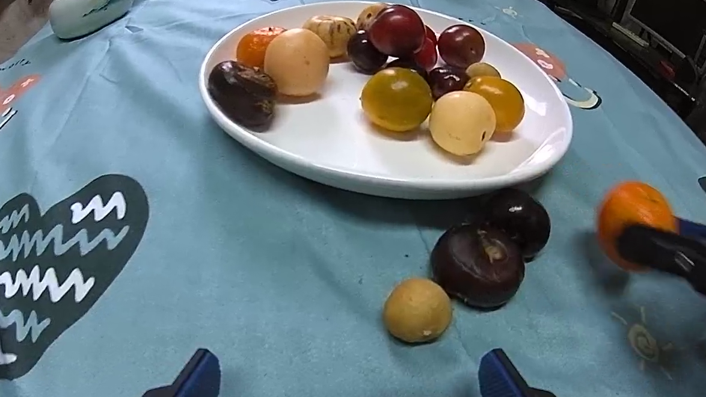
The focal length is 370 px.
**Question:** Is the strip of image to the left of the pale lidded ceramic jar narrower than the strip to its right?
**Answer:** Yes.

**Question:** Looking from the camera, on which side of the pale lidded ceramic jar would you fail to find the orange mandarin near column 633, row 203, right or left?
**Answer:** Left.

**Question:** Scanning the image left to right, which of the small yellow fruit near column 417, row 310 or the orange mandarin near column 633, row 203 would the arm reach last?
**Answer:** The orange mandarin.

**Question:** If this were one lens of a stereo pair, which would show the larger disparity between left and right images: the pale lidded ceramic jar or the small yellow fruit near column 417, row 310?
**Answer:** The small yellow fruit.

